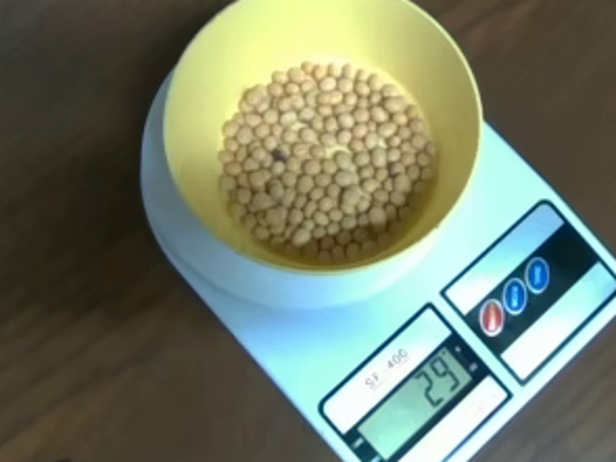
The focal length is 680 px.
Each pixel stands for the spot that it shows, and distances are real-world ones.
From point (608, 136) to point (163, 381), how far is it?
0.249 metres

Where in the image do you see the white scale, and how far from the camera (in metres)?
[523, 335], 0.294 metres

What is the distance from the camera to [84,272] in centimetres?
33.3

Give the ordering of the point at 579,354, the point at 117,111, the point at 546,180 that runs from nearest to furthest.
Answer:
1. the point at 579,354
2. the point at 546,180
3. the point at 117,111

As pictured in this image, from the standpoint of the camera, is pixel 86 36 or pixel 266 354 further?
pixel 86 36

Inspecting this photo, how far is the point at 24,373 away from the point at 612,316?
27.6cm

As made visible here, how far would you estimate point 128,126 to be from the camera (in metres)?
0.353

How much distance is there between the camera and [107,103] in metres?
0.357

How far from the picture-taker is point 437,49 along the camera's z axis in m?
0.268

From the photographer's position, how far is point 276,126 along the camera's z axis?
297 millimetres

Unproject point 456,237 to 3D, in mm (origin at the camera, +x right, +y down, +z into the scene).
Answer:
(67, 3, 302)

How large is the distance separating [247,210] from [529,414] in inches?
6.19

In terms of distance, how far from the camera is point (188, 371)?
0.317 metres

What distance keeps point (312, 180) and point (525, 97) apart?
13.3cm

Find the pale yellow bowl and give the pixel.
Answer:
(322, 130)

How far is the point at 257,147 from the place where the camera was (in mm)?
293

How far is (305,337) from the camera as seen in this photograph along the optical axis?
29.3 centimetres

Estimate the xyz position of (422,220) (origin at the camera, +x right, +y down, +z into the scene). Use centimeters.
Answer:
(4.7, -0.4, 27.3)

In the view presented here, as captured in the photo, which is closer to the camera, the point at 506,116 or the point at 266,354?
the point at 266,354
